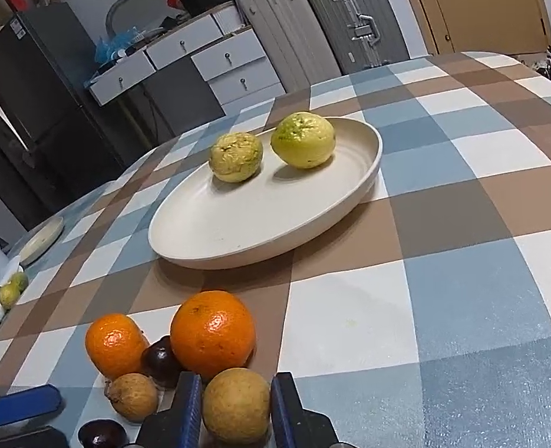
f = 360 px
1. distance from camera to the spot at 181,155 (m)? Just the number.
0.583
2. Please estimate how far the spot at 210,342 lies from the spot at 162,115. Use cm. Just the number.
252.0
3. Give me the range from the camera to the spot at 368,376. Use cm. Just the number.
14.6
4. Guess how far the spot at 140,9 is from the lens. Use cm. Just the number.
207.4
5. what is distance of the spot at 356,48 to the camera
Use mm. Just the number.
2028
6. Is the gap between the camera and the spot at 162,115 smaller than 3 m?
Yes.
